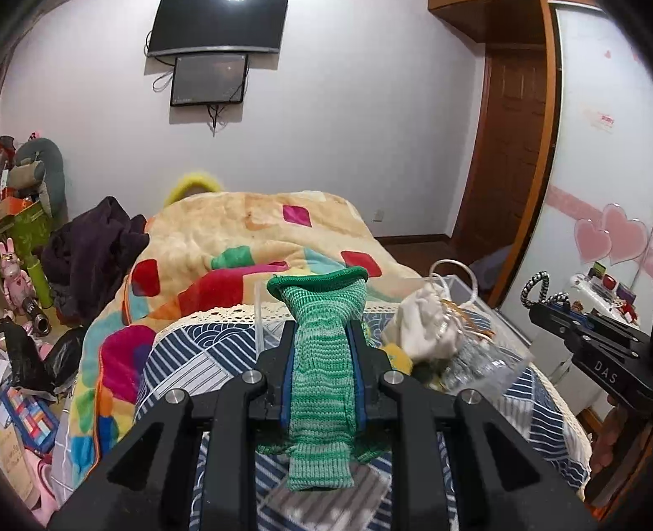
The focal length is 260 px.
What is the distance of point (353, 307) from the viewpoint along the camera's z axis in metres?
0.12

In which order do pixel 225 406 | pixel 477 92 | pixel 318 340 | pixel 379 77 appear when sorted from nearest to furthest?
pixel 225 406, pixel 318 340, pixel 379 77, pixel 477 92

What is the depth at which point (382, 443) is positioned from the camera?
69mm

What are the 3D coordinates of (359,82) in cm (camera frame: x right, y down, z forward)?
(20.6, -114.3, 130.0)

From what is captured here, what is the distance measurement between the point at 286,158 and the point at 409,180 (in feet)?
3.20

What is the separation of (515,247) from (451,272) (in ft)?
2.52

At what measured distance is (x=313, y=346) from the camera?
0.10 m

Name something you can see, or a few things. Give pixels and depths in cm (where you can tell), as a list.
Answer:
- cord (537, 286)
- green knitted sock (321, 369): 8.7 cm
- colourful fleece blanket (249, 240): 58.6 cm

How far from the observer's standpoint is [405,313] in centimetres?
23.4

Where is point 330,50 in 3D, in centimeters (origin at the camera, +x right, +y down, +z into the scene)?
(2.8, -127.2, 113.1)

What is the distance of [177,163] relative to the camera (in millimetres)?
1160

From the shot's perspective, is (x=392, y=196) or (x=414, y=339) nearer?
(x=414, y=339)

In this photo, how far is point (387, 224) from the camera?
1968mm

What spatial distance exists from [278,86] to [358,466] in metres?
1.55

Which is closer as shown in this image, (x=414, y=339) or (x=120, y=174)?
(x=414, y=339)

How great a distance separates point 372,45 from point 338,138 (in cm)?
72.0

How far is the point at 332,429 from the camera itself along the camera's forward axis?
0.234 ft

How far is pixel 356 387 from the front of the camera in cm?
8.0
